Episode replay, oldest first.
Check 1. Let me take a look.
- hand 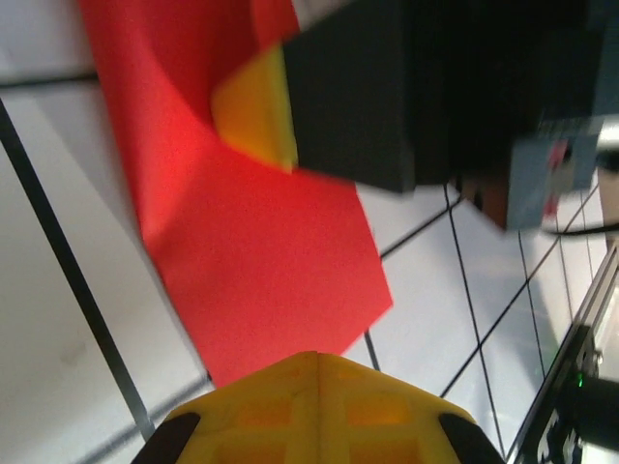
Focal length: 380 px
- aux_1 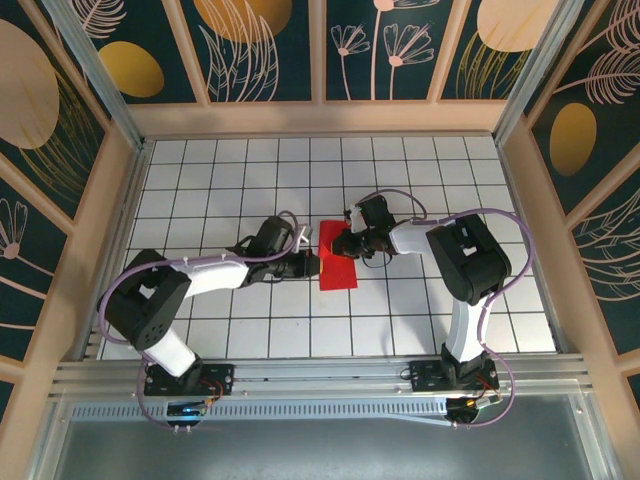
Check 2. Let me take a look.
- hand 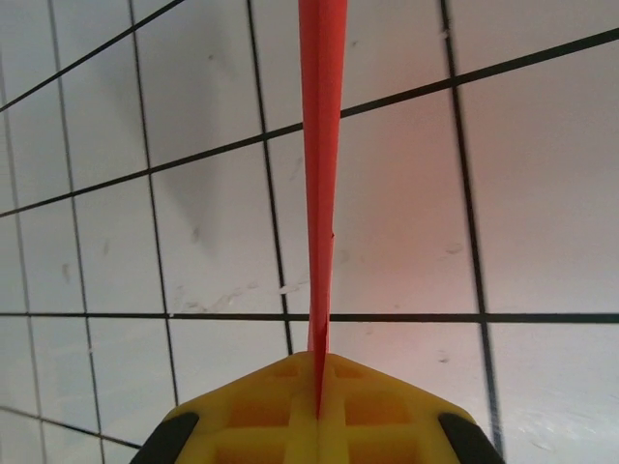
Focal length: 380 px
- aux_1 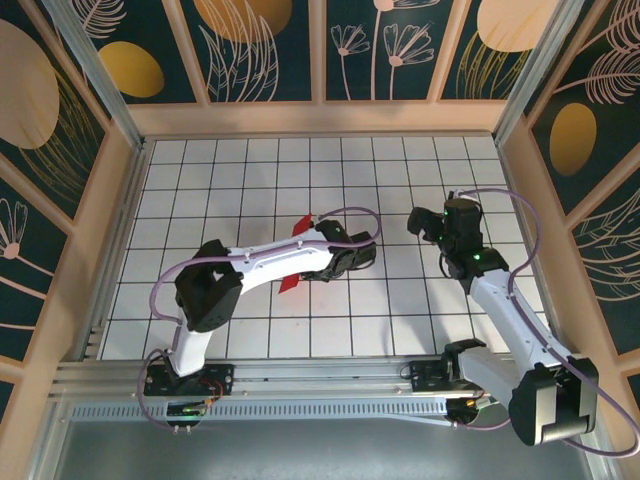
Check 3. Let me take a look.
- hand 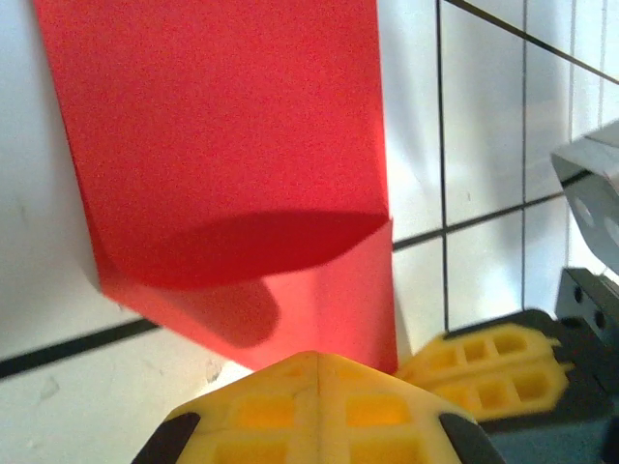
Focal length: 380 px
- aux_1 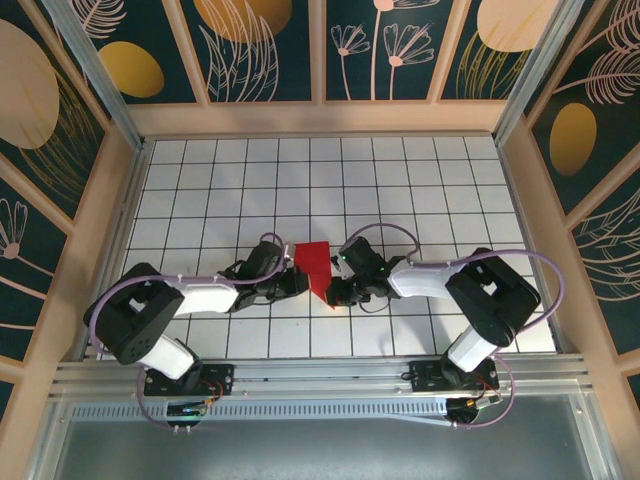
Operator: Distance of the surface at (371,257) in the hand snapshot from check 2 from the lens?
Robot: approx. 0.183 m
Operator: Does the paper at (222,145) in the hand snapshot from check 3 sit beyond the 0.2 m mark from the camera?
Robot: nope
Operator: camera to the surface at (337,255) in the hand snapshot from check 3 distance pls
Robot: approx. 0.124 m
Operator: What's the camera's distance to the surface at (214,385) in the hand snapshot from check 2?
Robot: approx. 0.241 m
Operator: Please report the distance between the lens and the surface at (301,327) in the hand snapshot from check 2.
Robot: approx. 0.205 m
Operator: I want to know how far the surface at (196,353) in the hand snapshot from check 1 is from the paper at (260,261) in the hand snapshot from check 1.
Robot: approx. 0.039 m
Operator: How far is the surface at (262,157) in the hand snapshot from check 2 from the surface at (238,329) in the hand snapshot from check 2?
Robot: approx. 0.102 m
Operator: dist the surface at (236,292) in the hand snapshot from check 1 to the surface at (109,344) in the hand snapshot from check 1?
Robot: approx. 0.043 m
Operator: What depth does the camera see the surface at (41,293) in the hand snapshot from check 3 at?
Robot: approx. 0.071 m
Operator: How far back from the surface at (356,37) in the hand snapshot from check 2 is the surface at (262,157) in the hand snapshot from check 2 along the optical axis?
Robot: approx. 0.032 m
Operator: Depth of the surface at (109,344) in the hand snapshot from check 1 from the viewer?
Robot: approx. 0.109 m
